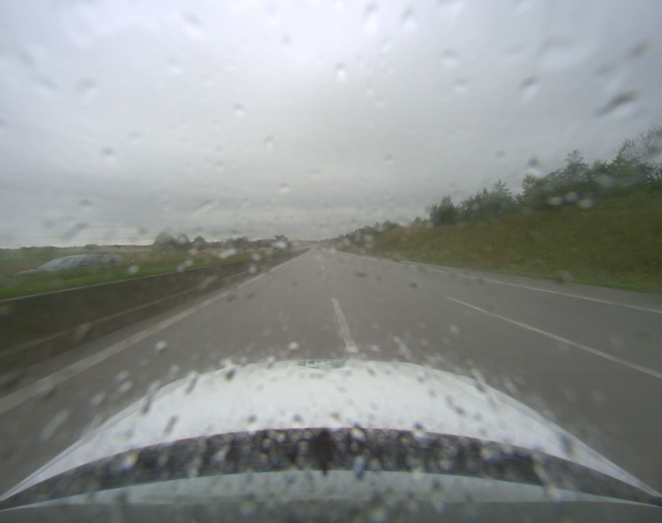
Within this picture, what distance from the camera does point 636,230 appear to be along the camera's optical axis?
1729 cm

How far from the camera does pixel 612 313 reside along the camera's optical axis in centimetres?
691

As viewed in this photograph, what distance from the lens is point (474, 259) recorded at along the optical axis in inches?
1078

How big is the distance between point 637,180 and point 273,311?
34.0 m

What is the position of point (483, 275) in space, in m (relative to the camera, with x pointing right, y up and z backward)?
(8.08, -0.70, -16.35)

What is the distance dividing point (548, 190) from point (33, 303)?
40.7 m

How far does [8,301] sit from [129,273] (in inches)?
161

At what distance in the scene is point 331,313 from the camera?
7130mm

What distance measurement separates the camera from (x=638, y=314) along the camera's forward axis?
6.90m

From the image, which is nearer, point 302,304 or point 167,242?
point 302,304

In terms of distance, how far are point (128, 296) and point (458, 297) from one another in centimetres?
861

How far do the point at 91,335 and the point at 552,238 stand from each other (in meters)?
27.5

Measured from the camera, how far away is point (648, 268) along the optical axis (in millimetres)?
13800

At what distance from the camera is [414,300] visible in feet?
28.6

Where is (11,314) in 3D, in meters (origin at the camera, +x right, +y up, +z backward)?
(-4.18, -0.68, -3.74)

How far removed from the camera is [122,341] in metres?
5.01

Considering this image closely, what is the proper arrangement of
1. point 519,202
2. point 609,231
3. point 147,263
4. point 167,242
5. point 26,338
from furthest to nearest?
point 167,242, point 519,202, point 609,231, point 147,263, point 26,338

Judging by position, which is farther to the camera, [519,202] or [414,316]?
[519,202]

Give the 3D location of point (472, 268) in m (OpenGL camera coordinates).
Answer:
(9.60, -0.42, -20.90)

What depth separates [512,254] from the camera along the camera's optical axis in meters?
23.5

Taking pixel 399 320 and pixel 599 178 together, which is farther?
pixel 599 178

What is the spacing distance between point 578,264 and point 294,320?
58.7 feet

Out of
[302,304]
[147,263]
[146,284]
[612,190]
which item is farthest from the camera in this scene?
[612,190]
